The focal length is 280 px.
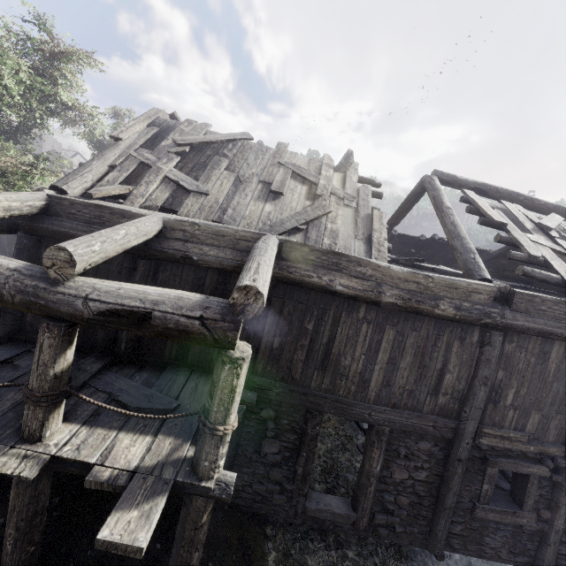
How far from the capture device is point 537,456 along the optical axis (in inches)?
240

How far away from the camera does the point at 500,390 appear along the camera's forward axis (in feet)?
19.1

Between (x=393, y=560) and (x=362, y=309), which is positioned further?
(x=393, y=560)

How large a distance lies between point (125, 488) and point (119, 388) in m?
1.83

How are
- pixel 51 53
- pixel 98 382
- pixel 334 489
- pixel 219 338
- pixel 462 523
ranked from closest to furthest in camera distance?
pixel 219 338 < pixel 98 382 < pixel 462 523 < pixel 334 489 < pixel 51 53

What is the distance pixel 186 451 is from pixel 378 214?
6750 mm

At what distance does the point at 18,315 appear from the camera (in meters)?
5.71

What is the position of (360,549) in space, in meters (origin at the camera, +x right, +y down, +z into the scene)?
(1.85, 6.38, 6.77)

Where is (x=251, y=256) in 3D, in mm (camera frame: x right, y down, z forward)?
(-463, -385, 4172)

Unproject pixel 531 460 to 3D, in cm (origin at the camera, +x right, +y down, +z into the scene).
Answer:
(536, 383, 611)

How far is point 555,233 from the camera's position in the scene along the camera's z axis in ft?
25.1

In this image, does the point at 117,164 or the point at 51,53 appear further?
the point at 51,53

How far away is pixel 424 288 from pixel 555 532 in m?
6.21

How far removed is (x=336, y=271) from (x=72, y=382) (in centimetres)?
455

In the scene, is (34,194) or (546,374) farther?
(546,374)

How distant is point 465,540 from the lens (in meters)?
6.37

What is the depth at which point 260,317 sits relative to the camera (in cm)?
556

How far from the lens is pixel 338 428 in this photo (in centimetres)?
1055

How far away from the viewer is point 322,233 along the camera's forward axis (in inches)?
267

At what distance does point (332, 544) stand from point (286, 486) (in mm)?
2173

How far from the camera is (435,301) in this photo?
5555 millimetres

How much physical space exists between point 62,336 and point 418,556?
932cm

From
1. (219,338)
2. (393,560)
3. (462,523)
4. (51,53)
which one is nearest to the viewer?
(219,338)
